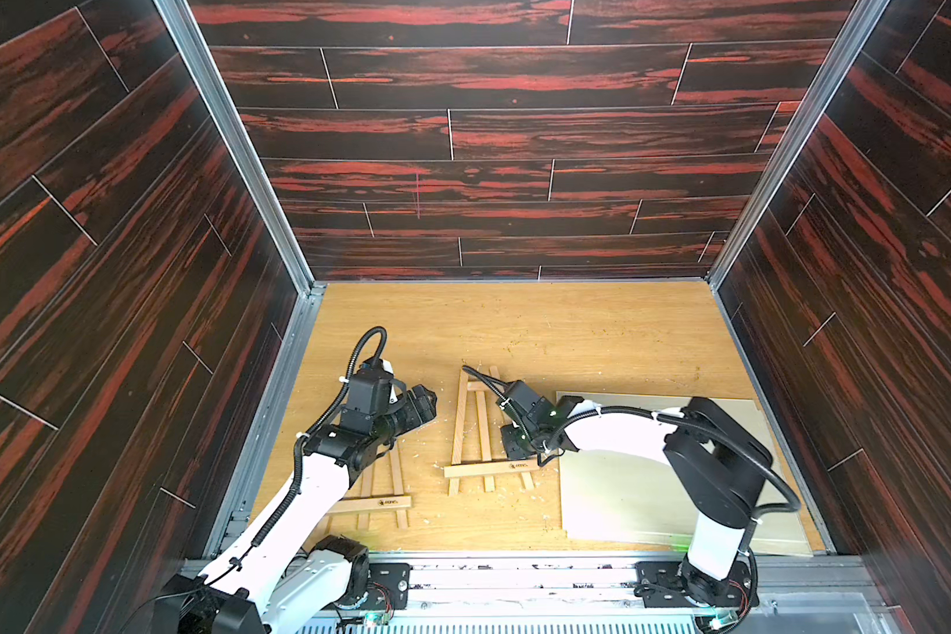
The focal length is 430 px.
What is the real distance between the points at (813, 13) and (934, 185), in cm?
37.2
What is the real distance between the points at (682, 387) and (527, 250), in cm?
52.1
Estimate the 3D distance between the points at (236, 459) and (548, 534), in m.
0.691
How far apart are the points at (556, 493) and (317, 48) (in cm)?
96.1
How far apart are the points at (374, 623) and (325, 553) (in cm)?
16.9
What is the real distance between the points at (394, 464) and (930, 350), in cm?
92.4
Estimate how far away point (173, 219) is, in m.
0.746
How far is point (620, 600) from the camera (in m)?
0.737
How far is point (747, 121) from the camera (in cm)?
88.8
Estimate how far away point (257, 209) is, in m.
1.021
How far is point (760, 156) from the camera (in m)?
0.952
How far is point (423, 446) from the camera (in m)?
0.916
